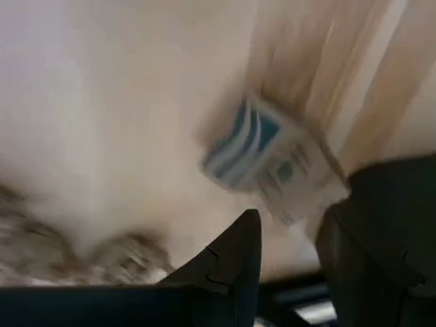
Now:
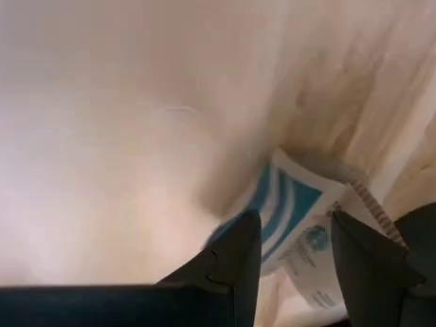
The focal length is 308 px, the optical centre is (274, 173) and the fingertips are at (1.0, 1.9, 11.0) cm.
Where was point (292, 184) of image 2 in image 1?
[260, 119]
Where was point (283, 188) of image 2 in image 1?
[254, 122]
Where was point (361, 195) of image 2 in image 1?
[320, 146]
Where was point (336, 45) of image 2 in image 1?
[293, 19]
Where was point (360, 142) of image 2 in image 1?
[315, 99]
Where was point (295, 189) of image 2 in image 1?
[261, 122]
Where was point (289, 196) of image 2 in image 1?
[258, 128]
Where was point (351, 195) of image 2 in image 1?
[309, 140]
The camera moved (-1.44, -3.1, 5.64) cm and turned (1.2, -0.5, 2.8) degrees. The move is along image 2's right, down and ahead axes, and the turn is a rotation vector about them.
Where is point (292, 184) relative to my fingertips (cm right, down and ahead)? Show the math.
Match in image 1: (260, 119)
Lens distortion: small
Without the rotation = (260, 119) rotated by (-1.2, 0.5, -2.8) degrees = (260, 126)
Shift in y = 126 - 184 = -58 px
Pixels from centre = 126 - 173 = -47 px
Depth = (focal length · move down - pixels from centre · move ahead) / shift = (308 · (-3.1) - (-47) · 5.64) / (-58) = (-954.8 - (-265.08)) / (-58) = -689.72 / (-58) = 11.9 cm
Right of the camera = (x - centre x) · depth / focal length = (292 - 274) · 11.9 / 308 = 0.7 cm
Down from the camera = (y - centre y) · depth / focal length = (184 - 173) · 11.9 / 308 = 0.4 cm
Offset = (right, down, depth) - fingertips = (0.7, 0.4, 11.9) - (1.0, 1.9, 11.0) = (-0.3, -1.5, 0.9) cm
If I closed now, would that point be between the fingertips? maybe
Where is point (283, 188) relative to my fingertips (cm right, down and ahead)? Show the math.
Match in image 1: (254, 122)
Lens distortion: small
Without the rotation = (254, 122) rotated by (-1.2, 0.5, -2.8) degrees = (254, 130)
Shift in y = 130 - 188 = -58 px
Pixels from centre = 130 - 173 = -43 px
Depth = (focal length · move down - pixels from centre · move ahead) / shift = (308 · (-3.1) - (-43) · 5.64) / (-58) = (-954.8 - (-242.52)) / (-58) = -712.28 / (-58) = 12.3 cm
Right of the camera = (x - centre x) · depth / focal length = (283 - 274) · 12.3 / 308 = 0.4 cm
Down from the camera = (y - centre y) · depth / focal length = (188 - 173) · 12.3 / 308 = 0.6 cm
Offset = (right, down, depth) - fingertips = (0.4, 0.6, 12.3) - (1.0, 1.9, 11.0) = (-0.6, -1.3, 1.3) cm
If I closed now, would that point be between the fingertips? no
